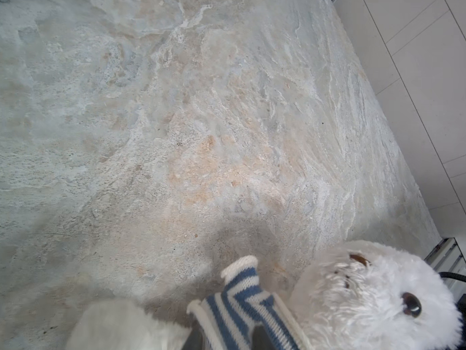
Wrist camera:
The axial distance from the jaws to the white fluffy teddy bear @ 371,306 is four centimetres.
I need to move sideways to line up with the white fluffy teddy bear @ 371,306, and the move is ten centimetres right.
